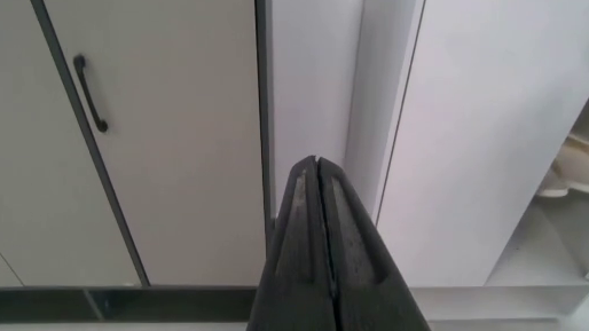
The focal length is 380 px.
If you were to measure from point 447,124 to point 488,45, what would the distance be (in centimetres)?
12.3

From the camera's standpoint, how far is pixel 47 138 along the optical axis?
0.582 metres

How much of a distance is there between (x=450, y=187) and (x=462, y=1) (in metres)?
0.304

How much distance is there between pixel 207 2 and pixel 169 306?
2.388 ft

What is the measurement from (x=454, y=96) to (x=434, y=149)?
3.59 inches

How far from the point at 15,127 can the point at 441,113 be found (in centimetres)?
65.6

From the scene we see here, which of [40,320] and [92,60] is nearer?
[92,60]

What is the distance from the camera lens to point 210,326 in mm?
888

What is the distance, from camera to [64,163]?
609 mm

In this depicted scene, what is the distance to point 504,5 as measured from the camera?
498mm

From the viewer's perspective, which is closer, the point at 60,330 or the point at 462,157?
the point at 462,157

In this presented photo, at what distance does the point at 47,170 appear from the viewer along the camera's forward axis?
2.020 ft

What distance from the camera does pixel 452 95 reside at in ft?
1.852

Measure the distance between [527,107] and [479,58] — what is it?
0.394 ft

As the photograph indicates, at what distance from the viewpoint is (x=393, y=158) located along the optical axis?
0.625 metres

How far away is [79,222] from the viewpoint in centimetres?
68.5

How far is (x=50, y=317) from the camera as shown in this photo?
88.2cm

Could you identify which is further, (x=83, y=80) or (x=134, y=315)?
(x=134, y=315)

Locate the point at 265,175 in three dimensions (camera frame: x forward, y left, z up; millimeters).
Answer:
(638, 50, -18)

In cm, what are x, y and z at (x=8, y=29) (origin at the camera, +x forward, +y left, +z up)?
(49.0, 37.5, 17.9)

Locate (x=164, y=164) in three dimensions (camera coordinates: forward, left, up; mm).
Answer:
(616, 215, 1)
